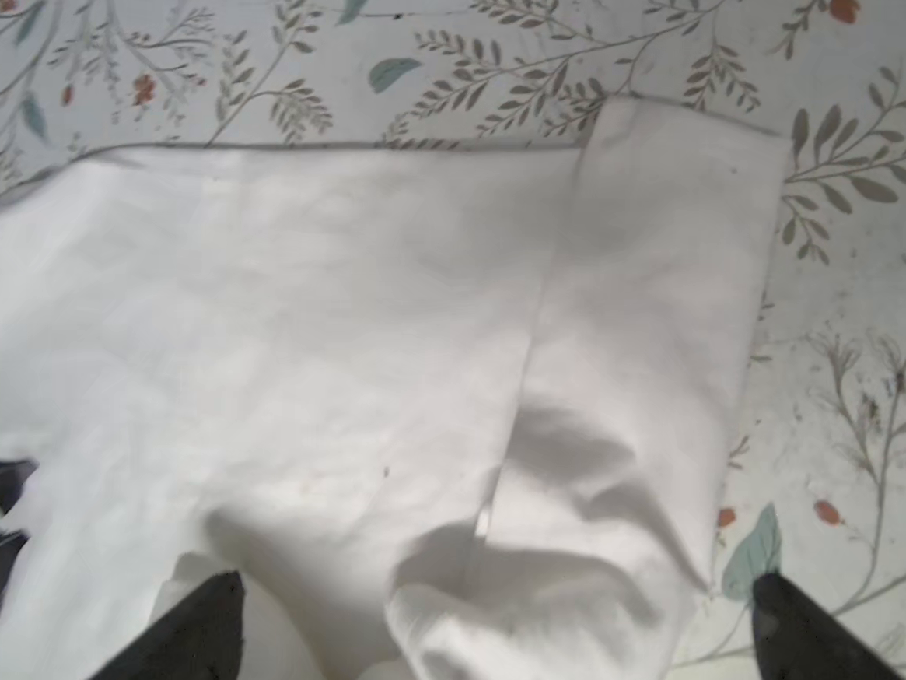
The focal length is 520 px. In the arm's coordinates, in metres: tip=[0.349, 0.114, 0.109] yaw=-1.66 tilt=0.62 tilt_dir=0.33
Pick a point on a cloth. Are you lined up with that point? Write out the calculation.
Cloth: pixel (377, 377)
Spot straight below the gripper: (568, 483)
Offset right in the image ≈ -0.074 m
Offset up in the image ≈ 0.035 m
Image right, in the arm's axes = (cos(yaw), sin(yaw)) = (cos(-1.66), sin(-1.66)) = (-0.089, -0.996)
Image up, in the arm's axes = (-sin(yaw), cos(yaw)) = (0.996, -0.089)
Move = offset right × image right + offset up × image up = -0.074 × (-0.089, -0.996) + 0.035 × (0.996, -0.089) = (0.041, 0.071) m
New position = tip + move = (0.349, 0.114) + (0.041, 0.071) = (0.390, 0.185) m
Length of the move = √(0.041² + 0.071²) = 0.082 m
Lined up (within 0.02 m)? 0.082 ≥ 0.02, so no
